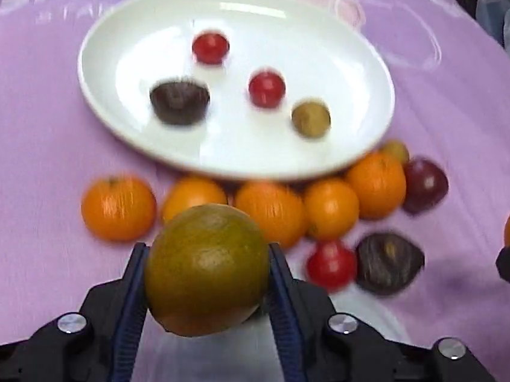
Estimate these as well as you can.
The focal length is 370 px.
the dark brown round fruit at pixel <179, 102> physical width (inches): 1.6
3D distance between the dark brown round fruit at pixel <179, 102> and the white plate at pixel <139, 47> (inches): 4.0
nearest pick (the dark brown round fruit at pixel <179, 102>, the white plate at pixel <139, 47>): dark brown round fruit
